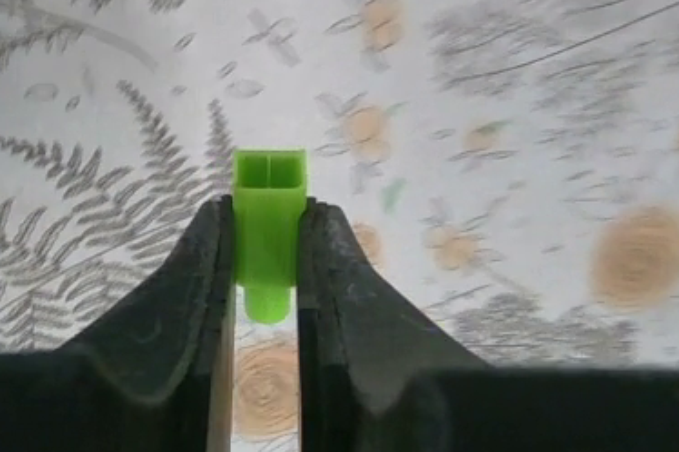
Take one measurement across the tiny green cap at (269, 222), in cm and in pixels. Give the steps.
Real span ≈ 3.0 cm
Opposite edges: (269, 151), (269, 322)
Span in pixels = 322 - 151 = 171 px
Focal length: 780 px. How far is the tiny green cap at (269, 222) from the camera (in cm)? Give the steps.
Distance from the camera = focal length * real span / span in pixels = 780 * 3.0 / 171 = 13.7 cm
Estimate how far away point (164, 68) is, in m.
0.233
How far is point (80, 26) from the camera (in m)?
0.223
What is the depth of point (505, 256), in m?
0.280
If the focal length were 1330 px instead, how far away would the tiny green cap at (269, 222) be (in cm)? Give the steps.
Distance from the camera = focal length * real span / span in pixels = 1330 * 3.0 / 171 = 23.3 cm
